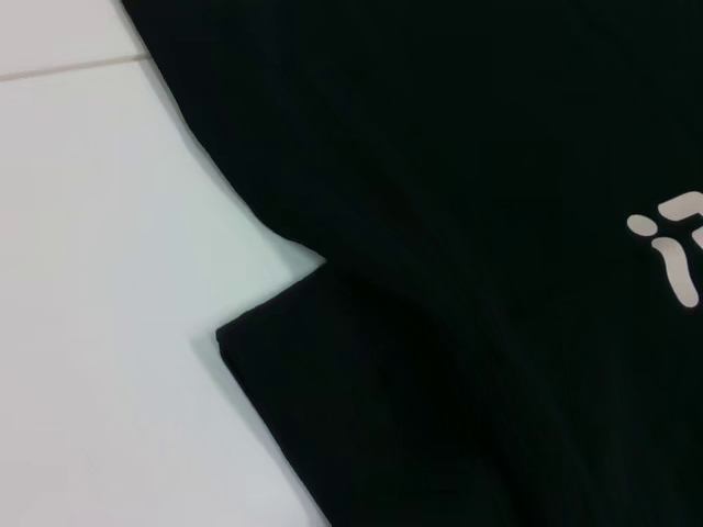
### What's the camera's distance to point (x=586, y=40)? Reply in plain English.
Maybe 380mm.

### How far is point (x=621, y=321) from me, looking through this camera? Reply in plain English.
Somewhere near 280mm.

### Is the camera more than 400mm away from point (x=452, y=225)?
Nope.

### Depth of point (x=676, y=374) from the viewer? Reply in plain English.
Around 272mm.

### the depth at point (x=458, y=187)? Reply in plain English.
The camera is 302mm from point (x=458, y=187).

